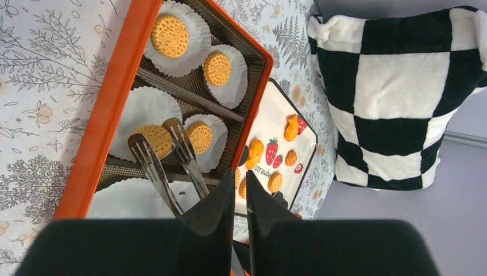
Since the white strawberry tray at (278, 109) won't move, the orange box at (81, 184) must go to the right in the image to meet it.
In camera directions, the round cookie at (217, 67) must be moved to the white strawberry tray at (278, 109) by 11.2 cm to the right, 3.8 cm down and 17.6 cm forward.
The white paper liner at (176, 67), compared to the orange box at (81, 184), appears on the right side in the image.
